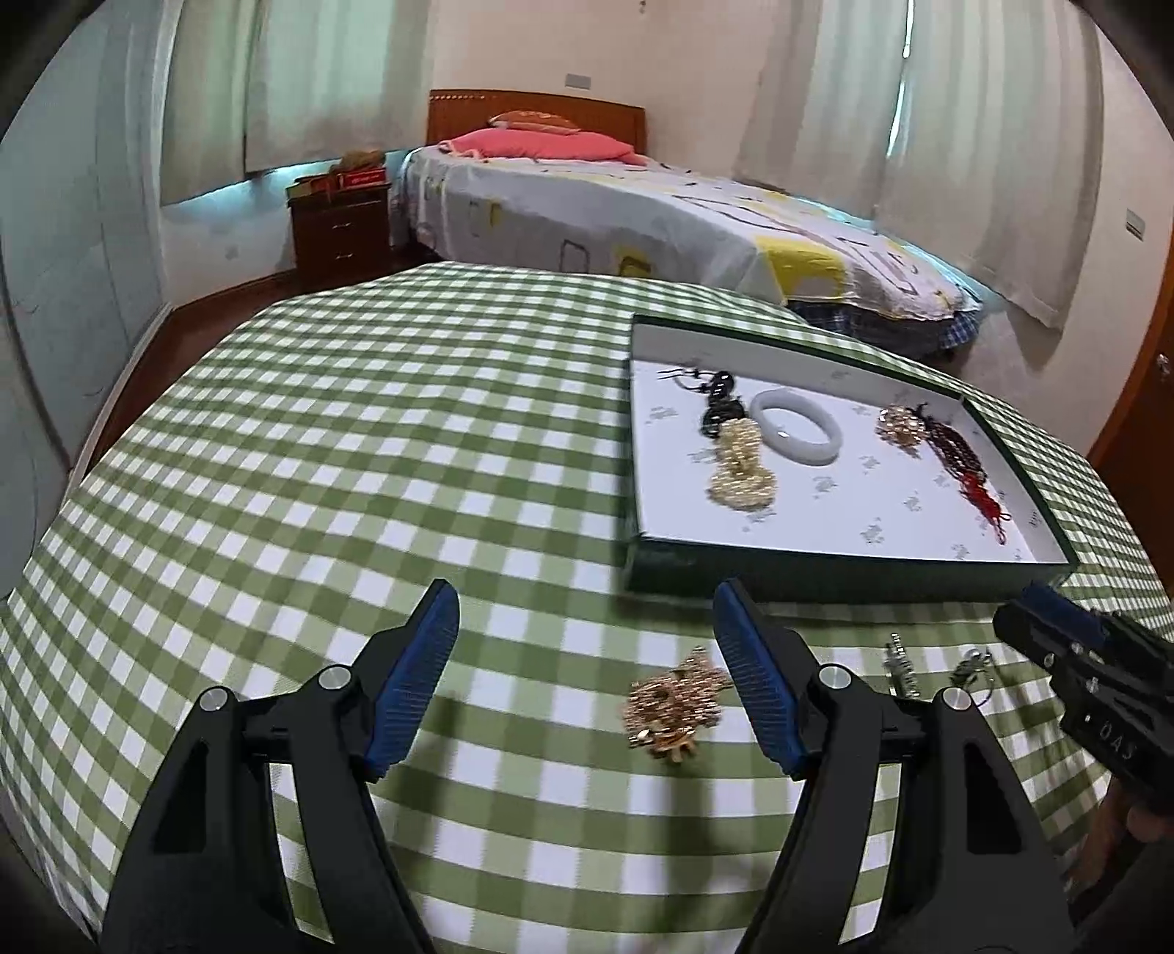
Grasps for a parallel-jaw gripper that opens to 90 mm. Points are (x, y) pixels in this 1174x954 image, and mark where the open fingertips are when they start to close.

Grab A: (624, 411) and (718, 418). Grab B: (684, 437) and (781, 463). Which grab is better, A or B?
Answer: B

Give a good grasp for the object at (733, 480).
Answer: [[690, 459], [773, 460]]

